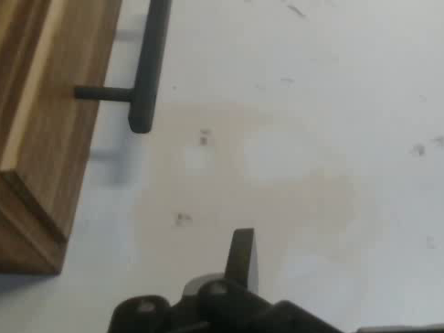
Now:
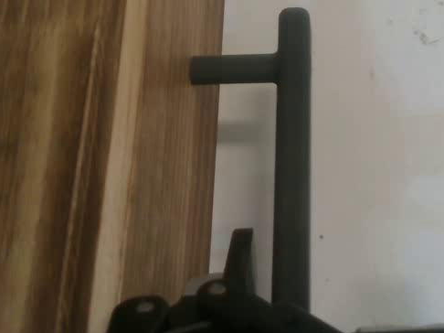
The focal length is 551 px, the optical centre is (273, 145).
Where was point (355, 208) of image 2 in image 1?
[197, 76]
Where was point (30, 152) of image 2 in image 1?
out of view
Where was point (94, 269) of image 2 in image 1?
[50, 2]
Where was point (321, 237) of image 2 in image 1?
[174, 89]
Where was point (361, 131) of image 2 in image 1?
[205, 40]
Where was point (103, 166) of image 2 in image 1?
out of view
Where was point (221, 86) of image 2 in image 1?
[122, 12]
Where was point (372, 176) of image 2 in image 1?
[208, 61]
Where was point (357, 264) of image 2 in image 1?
[194, 102]
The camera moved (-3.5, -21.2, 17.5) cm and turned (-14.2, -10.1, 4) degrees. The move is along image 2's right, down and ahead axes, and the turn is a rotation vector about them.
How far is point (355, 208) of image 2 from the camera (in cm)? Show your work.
Same point in image 1: (197, 76)
Lens distortion: small
Without the rotation = (197, 76) rotated by (14.2, 10.1, -4) degrees = (283, -67)
Disparity in y = -67 - 208 = -275 px
Pixels from centre = -67 - 145 = -212 px
Depth = (focal length * move down - pixels from centre * move ahead) / disparity = (551 * (-21.2) - (-212) * 17.5) / (-275) = (-11681.2 - (-3710)) / (-275) = -7971.2 / (-275) = 29.0 cm
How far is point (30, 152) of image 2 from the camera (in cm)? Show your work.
Same point in image 1: out of view, so can't triangulate
Depth by eye: about 18.0 cm
